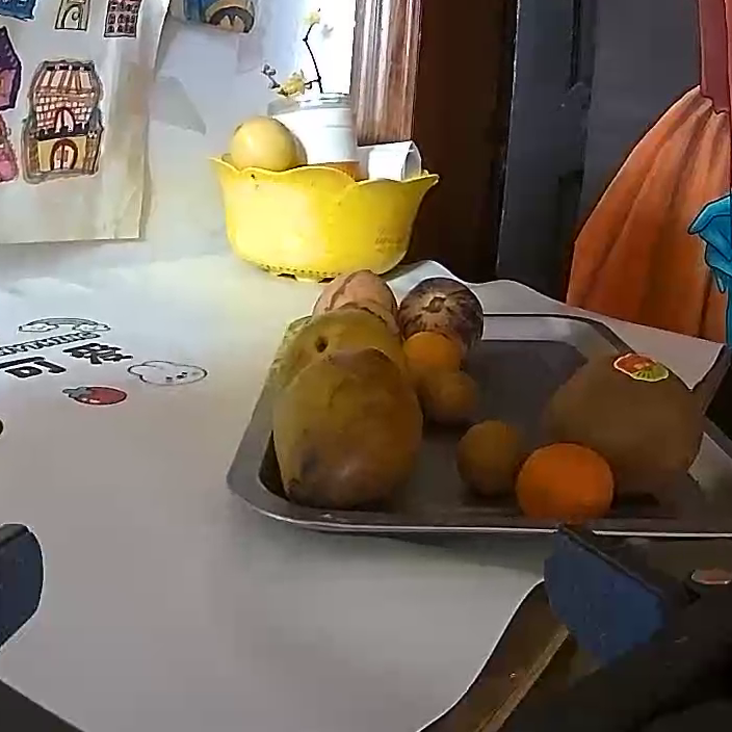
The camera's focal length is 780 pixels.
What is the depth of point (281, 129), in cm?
63.4
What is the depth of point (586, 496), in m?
0.243
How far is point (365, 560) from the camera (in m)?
0.237
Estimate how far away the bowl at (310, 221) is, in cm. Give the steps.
Real size ~ 16.6 cm
Edge pixels: (225, 216), (411, 229)
Size in pixels = sqrt((411 - 225)**2 + (229 - 216)**2) = 186 px
Depth = focal length * real size / size in pixels = 780 * 16.6 / 186 = 69.6 cm
